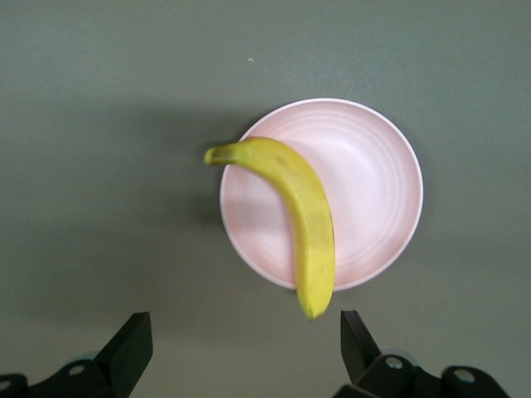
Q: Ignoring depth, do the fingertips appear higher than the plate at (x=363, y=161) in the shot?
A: No.
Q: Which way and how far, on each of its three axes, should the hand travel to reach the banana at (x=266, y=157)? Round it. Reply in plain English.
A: 1 centimeter right, 8 centimeters up and 13 centimeters forward, gripper frame.
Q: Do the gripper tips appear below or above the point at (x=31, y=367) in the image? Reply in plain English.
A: The gripper tips appear above the point at (x=31, y=367) in the image.
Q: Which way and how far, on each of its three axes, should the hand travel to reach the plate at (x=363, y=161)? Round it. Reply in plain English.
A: 11 centimeters right, 8 centimeters up and 16 centimeters forward, gripper frame.
